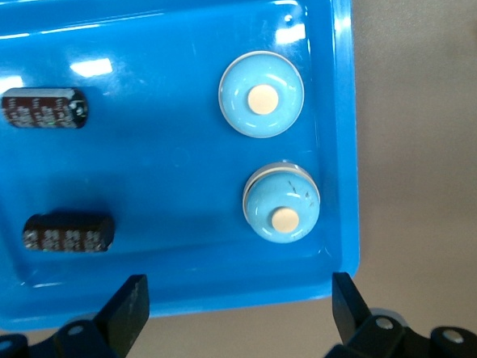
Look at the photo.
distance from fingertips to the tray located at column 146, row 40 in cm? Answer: I estimate 18.1 centimeters.
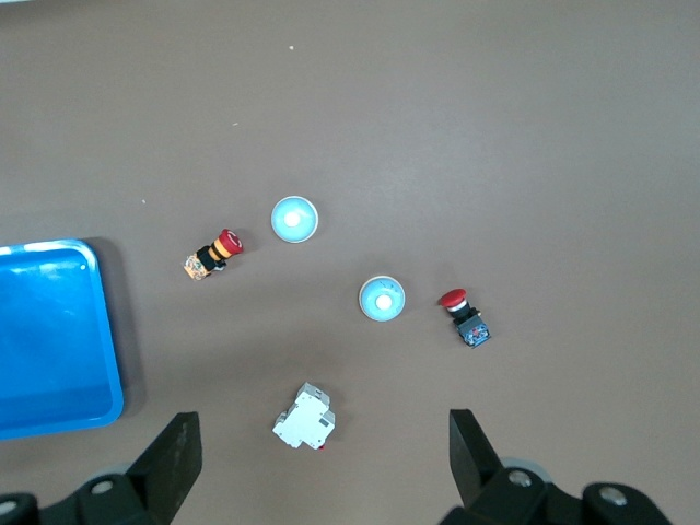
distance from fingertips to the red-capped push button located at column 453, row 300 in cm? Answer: I estimate 43.5 centimeters.
